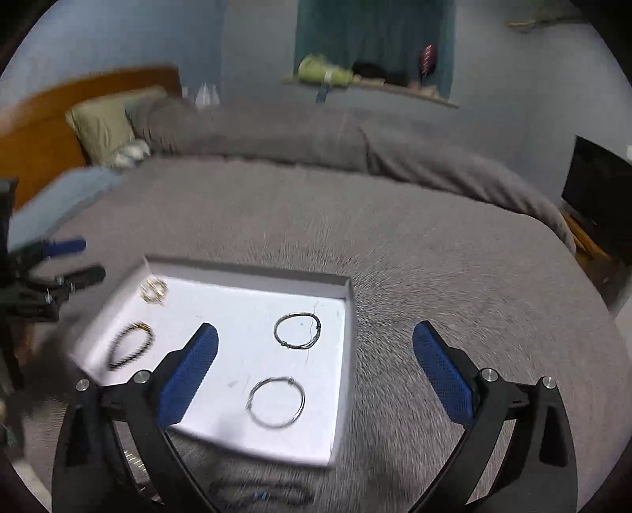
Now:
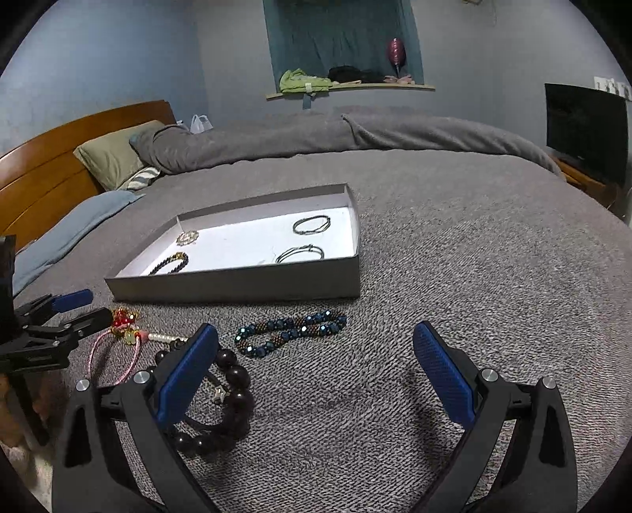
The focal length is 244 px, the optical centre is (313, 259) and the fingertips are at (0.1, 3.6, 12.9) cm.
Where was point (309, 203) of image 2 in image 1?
[301, 287]
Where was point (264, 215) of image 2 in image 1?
[246, 285]
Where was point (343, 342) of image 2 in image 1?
[309, 509]
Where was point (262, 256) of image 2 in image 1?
[235, 374]
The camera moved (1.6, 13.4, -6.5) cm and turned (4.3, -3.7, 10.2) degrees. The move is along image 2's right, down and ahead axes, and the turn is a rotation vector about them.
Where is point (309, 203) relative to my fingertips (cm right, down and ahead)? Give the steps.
Match in image 1: (301, 287)
Lens distortion: small
With the camera's turn undone = (301, 287) rotated by (-4.3, 3.7, -10.2) degrees = (323, 306)
Parallax in y = 306 - 203 = 103 px
Pixels from centre = 306 - 259 = 47 px
Depth = (focal length · move down - pixels from centre · move ahead) / parallax = (244 · 13.4 - 47 · (-6.5)) / 103 = (3269.6 - (-305.5)) / 103 = 3575.1 / 103 = 34.7 cm
Right of the camera = (x - centre x) · depth / focal length = (309 - 313) · 34.7 / 244 = -0.6 cm
Down from the camera = (y - centre y) · depth / focal length = (203 - 259) · 34.7 / 244 = -8.0 cm
From the fingertips = (right, down, depth) - fingertips = (-0.6, -8.0, 34.7) - (0.1, 3.6, 12.9) = (-0.7, -11.6, 21.8) cm
Would closing now pinch that exact spot? no
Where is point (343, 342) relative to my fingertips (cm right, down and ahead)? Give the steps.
Match in image 1: (309, 509)
Lens distortion: too large to triangulate
Estimated depth ≈ 14.9 cm
Right of the camera ≈ 1.9 cm
Down from the camera ≈ 5.3 cm
From the fingertips = (right, down, depth) - fingertips = (1.9, 5.3, 14.9) - (0.1, 3.6, 12.9) = (1.8, 1.7, 2.0) cm
Would closing now pinch that exact spot? no
